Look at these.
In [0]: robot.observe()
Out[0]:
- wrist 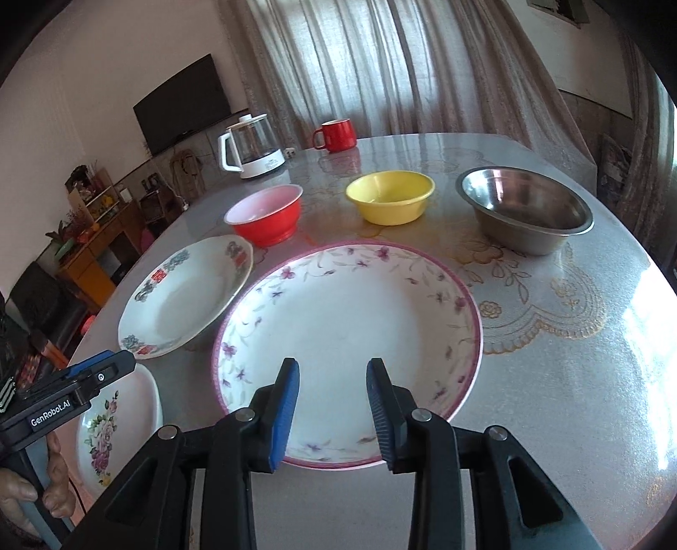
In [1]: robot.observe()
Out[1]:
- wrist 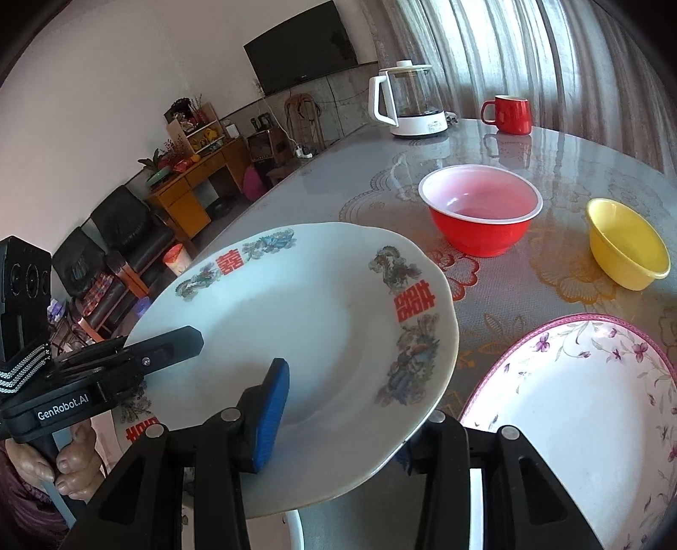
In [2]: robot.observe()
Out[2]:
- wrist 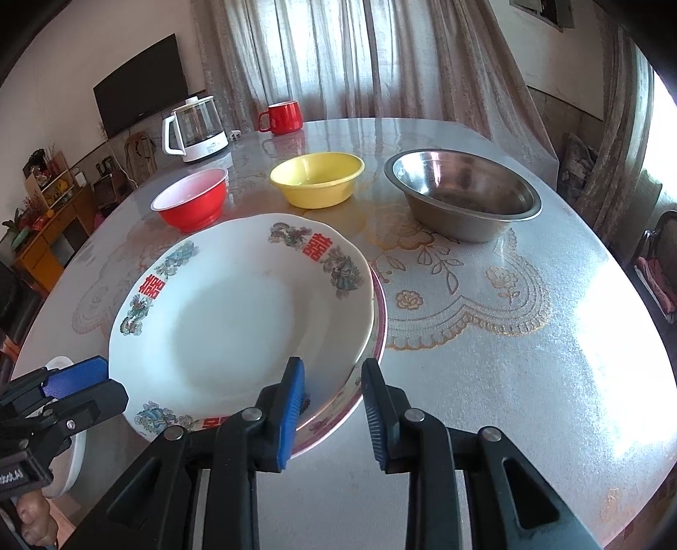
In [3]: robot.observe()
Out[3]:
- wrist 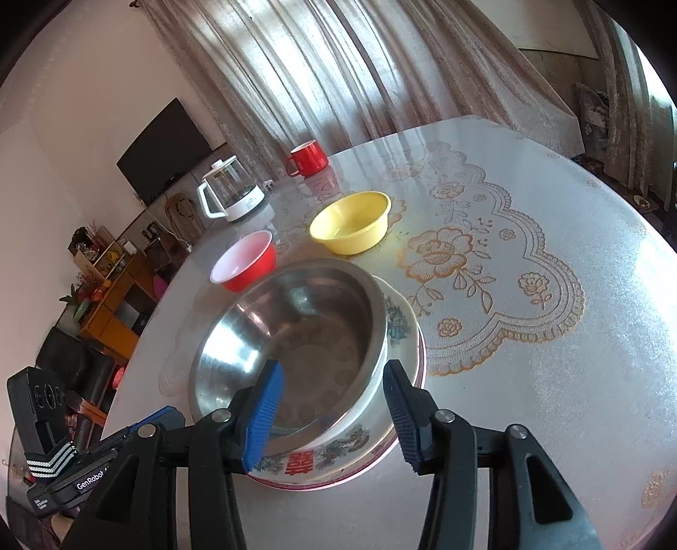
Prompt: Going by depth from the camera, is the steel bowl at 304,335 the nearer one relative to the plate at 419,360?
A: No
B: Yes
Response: A

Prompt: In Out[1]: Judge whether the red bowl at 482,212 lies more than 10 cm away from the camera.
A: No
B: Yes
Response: B

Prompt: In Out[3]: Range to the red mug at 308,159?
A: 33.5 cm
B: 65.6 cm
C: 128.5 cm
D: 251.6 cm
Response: B

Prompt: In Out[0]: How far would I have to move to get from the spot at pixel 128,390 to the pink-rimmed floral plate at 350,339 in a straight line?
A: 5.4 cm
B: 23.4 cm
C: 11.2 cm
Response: B

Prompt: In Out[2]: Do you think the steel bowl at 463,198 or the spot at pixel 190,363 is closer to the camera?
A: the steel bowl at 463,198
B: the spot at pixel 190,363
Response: B

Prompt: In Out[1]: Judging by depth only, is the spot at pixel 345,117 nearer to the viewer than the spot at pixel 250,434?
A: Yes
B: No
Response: B

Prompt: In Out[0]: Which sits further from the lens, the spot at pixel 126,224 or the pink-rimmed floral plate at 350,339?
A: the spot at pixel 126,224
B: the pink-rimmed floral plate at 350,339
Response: A

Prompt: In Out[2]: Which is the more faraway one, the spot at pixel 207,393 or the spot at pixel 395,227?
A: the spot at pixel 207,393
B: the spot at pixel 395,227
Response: B

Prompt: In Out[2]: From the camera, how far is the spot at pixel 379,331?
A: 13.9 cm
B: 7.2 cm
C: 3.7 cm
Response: A

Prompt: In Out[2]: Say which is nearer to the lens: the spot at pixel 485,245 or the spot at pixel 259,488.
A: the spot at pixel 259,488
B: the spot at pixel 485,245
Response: A

